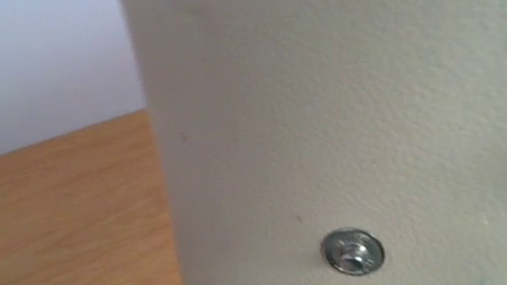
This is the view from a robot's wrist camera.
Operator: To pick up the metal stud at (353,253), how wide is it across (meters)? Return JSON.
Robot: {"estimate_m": 0.010}
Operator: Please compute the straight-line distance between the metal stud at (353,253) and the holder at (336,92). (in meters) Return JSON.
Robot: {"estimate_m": 0.027}
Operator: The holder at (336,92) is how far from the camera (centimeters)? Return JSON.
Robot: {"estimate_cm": 6.7}
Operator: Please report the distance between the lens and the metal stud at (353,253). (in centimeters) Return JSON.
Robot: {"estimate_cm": 7.6}
